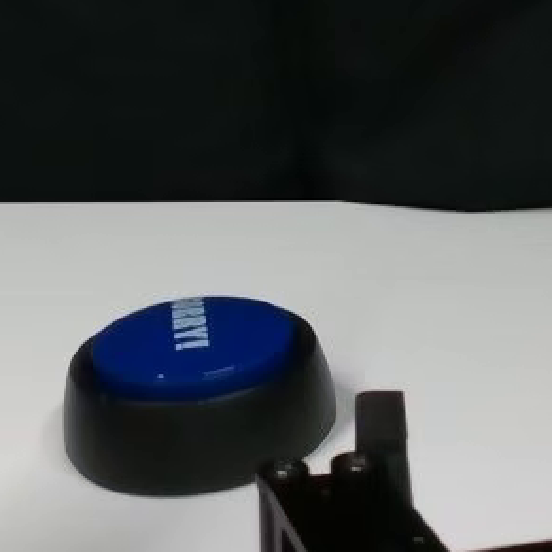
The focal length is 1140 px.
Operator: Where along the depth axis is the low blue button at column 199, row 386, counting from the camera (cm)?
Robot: I'd estimate 33.2 centimetres.
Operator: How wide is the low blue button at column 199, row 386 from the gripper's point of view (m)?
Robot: It measures about 0.084 metres.
